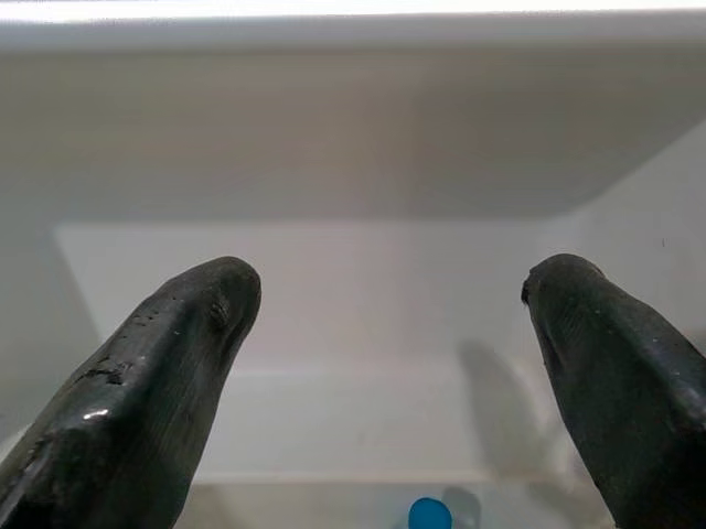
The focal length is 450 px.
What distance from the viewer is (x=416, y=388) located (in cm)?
20.9

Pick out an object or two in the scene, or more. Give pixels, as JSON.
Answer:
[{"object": "bottle", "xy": [429, 514]}]

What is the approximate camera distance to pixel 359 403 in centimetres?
20.6

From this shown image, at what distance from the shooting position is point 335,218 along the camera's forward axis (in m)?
0.168

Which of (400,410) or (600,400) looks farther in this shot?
(400,410)

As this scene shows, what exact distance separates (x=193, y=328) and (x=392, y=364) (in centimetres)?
14.8

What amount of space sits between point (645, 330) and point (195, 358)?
0.069 m

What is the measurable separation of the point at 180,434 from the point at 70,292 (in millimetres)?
163

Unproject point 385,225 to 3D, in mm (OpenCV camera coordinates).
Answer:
(13, -14, 170)

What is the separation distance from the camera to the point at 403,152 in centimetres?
14.9

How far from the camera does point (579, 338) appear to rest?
0.259 feet

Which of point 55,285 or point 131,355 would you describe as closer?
point 131,355

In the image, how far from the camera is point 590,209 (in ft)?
0.511

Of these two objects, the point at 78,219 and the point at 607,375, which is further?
the point at 78,219

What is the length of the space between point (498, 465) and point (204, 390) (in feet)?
0.529

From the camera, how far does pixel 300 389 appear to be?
0.207m

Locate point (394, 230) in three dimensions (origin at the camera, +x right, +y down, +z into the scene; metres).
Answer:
(0.016, -0.012, 0.171)

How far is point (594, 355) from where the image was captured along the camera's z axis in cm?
7.5
